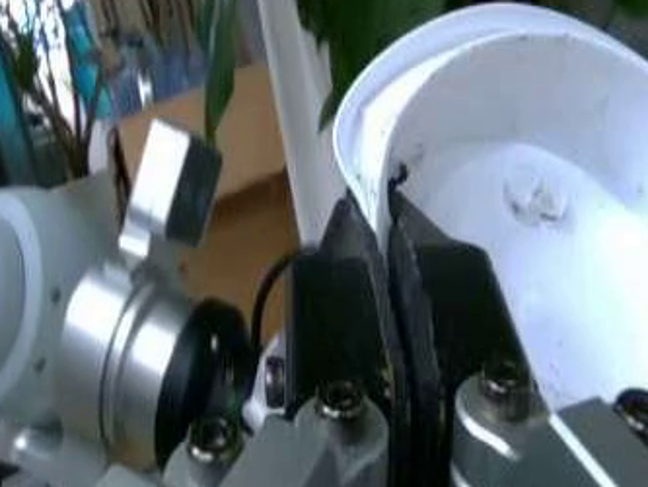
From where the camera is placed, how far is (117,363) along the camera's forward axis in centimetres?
32.1

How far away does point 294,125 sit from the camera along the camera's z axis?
1.108 meters

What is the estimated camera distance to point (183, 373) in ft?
1.037

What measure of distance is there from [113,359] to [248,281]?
937 mm

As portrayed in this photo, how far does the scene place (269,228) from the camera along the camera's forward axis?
49.82 inches

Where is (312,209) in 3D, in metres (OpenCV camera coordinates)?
(-0.021, -0.045, 1.117)

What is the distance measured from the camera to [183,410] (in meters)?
0.317

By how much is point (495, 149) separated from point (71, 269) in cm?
25.0

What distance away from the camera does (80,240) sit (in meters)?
0.346

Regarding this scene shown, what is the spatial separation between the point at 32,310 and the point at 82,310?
0.088 ft

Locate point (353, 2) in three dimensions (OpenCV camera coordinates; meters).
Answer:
(0.028, -0.173, 0.603)

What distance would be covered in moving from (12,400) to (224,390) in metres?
0.117

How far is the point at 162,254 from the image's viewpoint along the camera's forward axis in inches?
13.48

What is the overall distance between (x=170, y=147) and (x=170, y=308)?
0.211 ft

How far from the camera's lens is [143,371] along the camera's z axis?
319mm

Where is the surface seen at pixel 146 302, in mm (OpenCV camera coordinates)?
(-94, 24, 332)

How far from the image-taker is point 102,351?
322 mm
